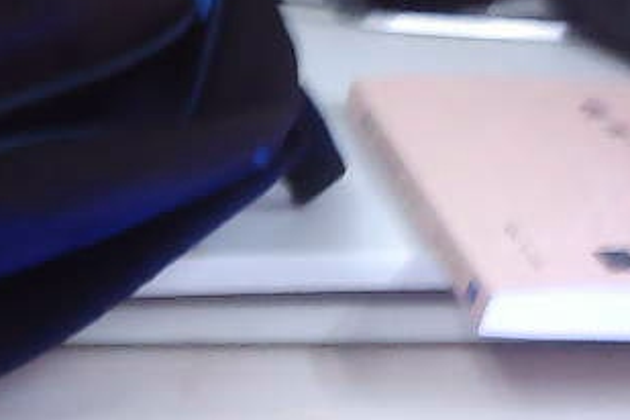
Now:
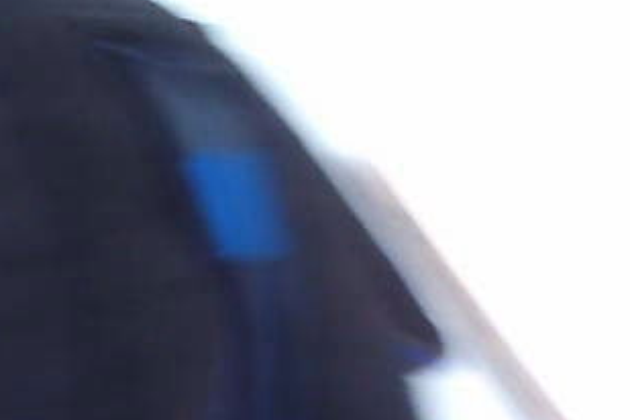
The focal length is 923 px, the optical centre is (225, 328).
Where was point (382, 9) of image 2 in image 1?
[369, 65]
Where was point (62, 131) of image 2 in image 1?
out of view
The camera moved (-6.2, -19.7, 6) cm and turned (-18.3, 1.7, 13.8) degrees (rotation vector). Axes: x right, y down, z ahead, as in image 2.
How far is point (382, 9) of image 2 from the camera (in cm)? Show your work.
In image 1: (369, 65)
Lens distortion: small
Corrected for the turn = (369, 65) rotated by (18.3, -1.7, -13.8) degrees = (246, -325)
Parallax in y = -325 - 9 = -334 px
Pixels from centre = -325 - 328 = -653 px
Depth = (focal length * move down - pixels from centre * move ahead) / parallax = (923 * (-19.7) - (-653) * 6) / (-334) = (-18183.1 - (-3918)) / (-334) = -14265.1 / (-334) = 42.7 cm
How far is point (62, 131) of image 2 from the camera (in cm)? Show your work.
In image 1: out of view, so can't triangulate
Depth by eye ~ 25.1 cm
